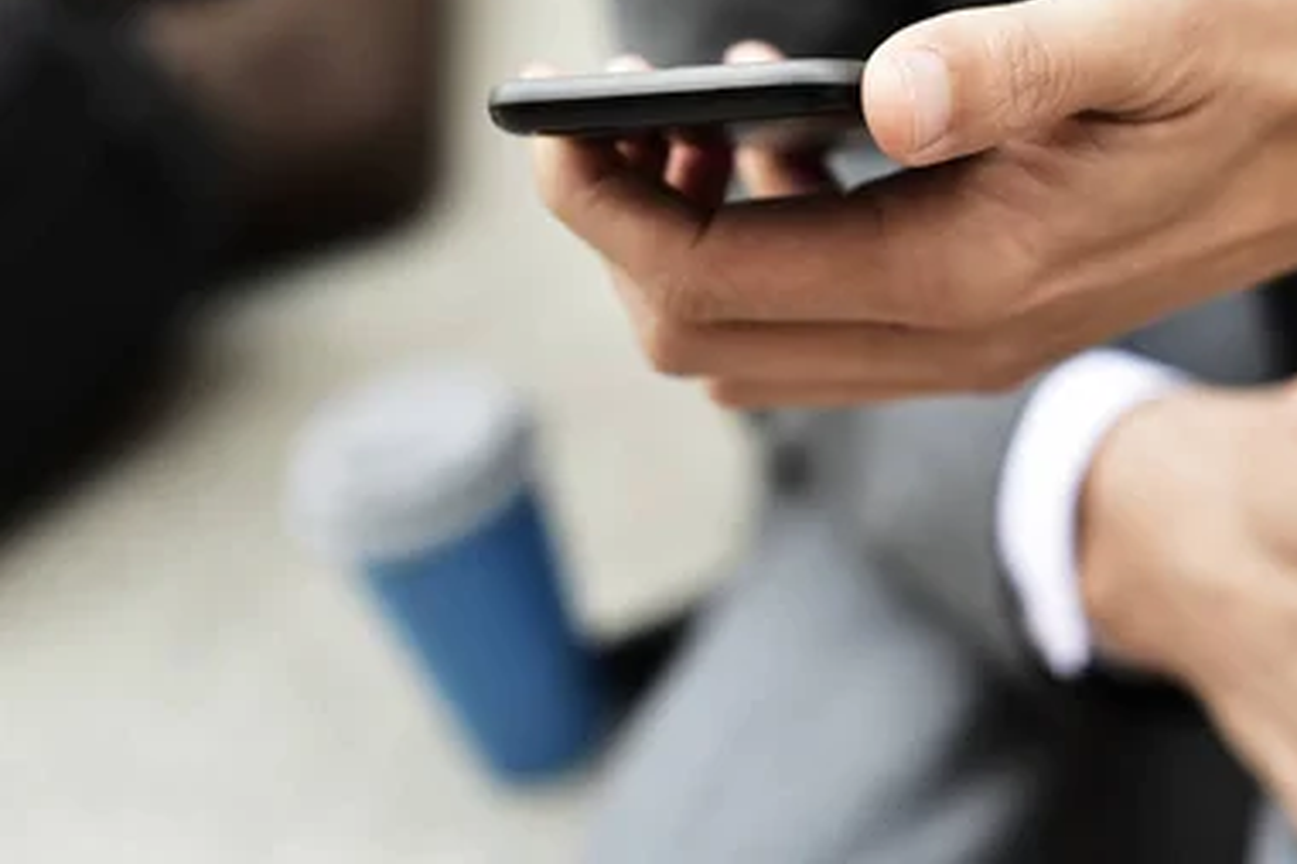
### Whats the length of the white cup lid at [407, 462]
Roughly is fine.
88 mm

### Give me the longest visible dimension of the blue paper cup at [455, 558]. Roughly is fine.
146 mm

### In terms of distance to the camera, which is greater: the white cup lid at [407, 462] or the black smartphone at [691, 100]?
the white cup lid

